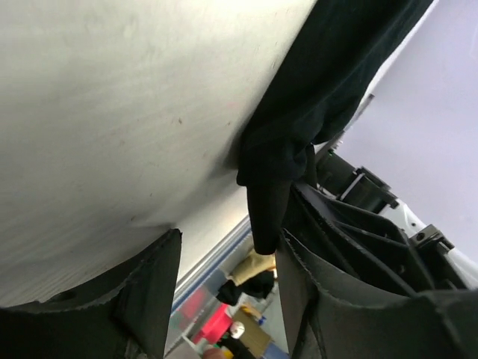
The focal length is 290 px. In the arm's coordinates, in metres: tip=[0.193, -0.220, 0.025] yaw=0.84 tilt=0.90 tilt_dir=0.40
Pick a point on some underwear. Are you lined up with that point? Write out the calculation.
Underwear: at (328, 82)
Spot straight below the gripper: (197, 203)
Error right in the picture ≈ 0.069 m
Error up in the picture ≈ 0.047 m
Picture right, in the arm's axes = (cos(yaw), sin(yaw)) = (cos(0.84), sin(0.84)) = (0.667, 0.745)
Picture up, in the arm's axes = (-sin(yaw), cos(yaw)) = (-0.745, 0.667)
Move = error right · picture right + error up · picture up = 0.069 · (0.667, 0.745) + 0.047 · (-0.745, 0.667) = (0.011, 0.083) m
New position = tip + move = (0.193, -0.220) + (0.011, 0.083) = (0.204, -0.137) m
Length of the move = √(0.011² + 0.083²) = 0.084 m
Lined up (within 0.02 m)? 0.084 ≥ 0.02, so no
